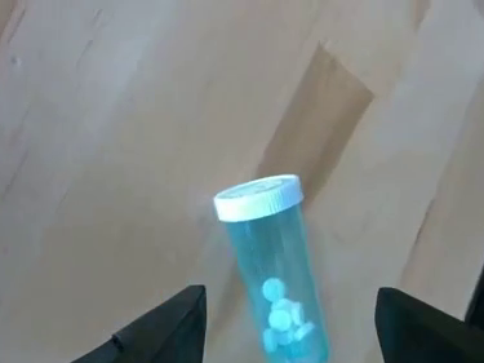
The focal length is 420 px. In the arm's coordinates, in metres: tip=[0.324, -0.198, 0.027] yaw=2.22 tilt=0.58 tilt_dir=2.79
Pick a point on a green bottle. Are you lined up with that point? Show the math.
Green bottle: at (278, 282)
Where the gripper would land: (221, 280)
Offset right in the picture ≈ 0.013 m
Offset up in the picture ≈ 0.001 m
Picture right, in the arm's axes = (cos(yaw), sin(yaw)) = (cos(2.22), sin(2.22)) = (-0.605, 0.797)
Picture up, in the arm's axes = (-sin(yaw), cos(yaw)) = (-0.797, -0.605)
Move = offset right × picture right + offset up × picture up = 0.013 × (-0.605, 0.797) + 0.001 × (-0.797, -0.605) = (-0.009, 0.010) m
Goal = tip + move = (0.324, -0.198) + (-0.009, 0.010) = (0.315, -0.188) m
Length of the move = √((-0.009)² + 0.010²) = 0.013 m
Lined up (within 0.02 m)? 0.013 < 0.02, so yes
